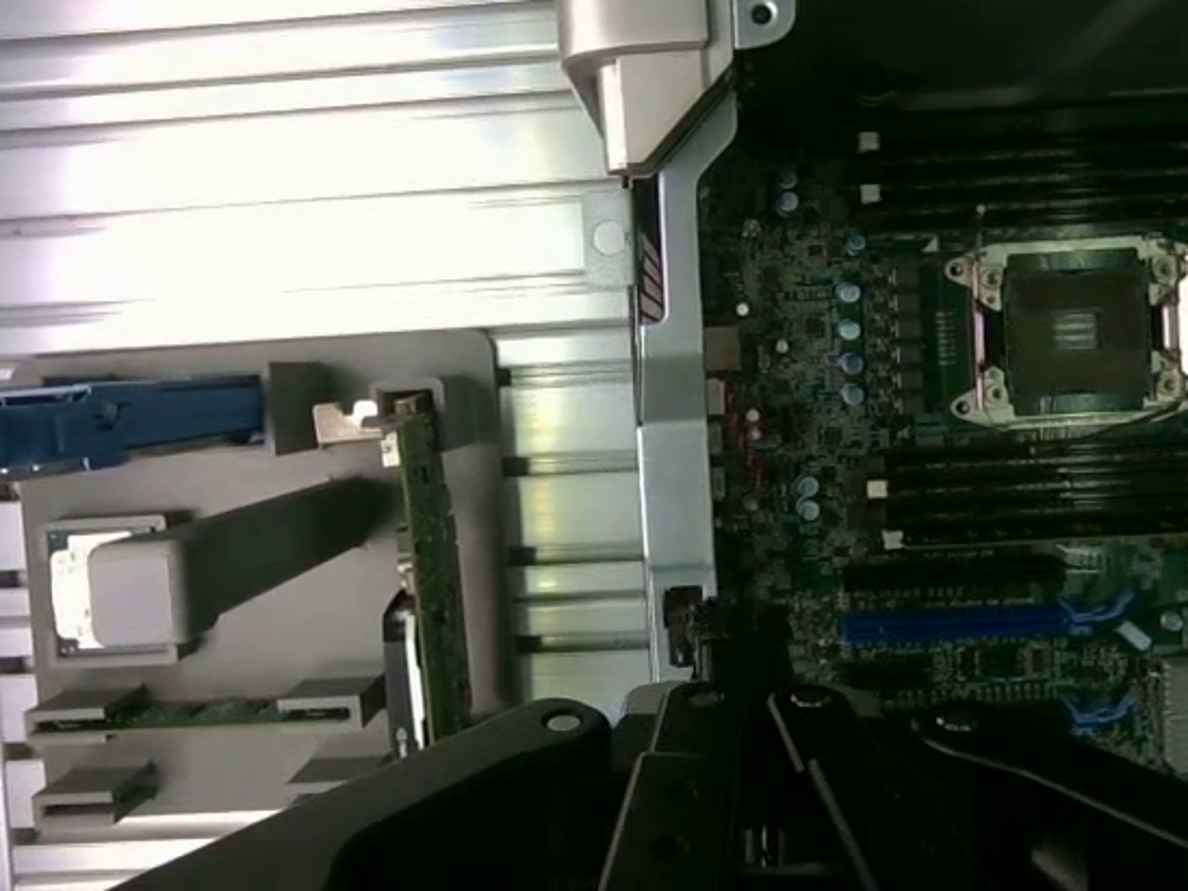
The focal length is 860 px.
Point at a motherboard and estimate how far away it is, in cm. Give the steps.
Position in the image: (1048, 415)
Opposite edges: (1043, 111), (1043, 709)
Span in pixels = 709 - 111 = 598 px
Actual span ≈ 24.5 cm
Depth = focal length × actual span / span in pixels = 860 × 24.5 / 598 = 35.2 cm
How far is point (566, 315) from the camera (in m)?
0.373
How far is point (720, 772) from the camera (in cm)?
8.8
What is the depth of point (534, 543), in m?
0.377
